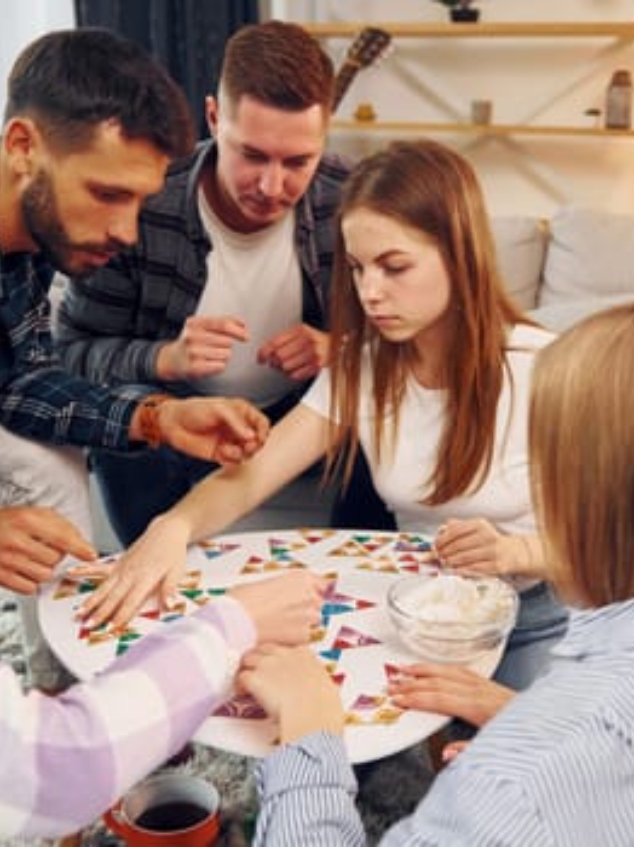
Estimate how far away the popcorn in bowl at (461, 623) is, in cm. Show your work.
Edge pixels: (388, 614), (517, 614)
Real span ≈ 14.4 cm
Span in pixels = 517 - 388 = 129 px
Focal length ≈ 1080 px
Distance from the camera = focal length × real span / span in pixels = 1080 × 14.4 / 129 = 120.6 cm
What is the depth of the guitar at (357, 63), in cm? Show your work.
Edge pixels: (392, 36), (332, 108)
Real span ≈ 27.9 cm
Span in pixels = √((392 - 332)² + (108 - 36)²) = 94 px
Distance from the camera = focal length × real span / span in pixels = 1080 × 27.9 / 94 = 320.6 cm
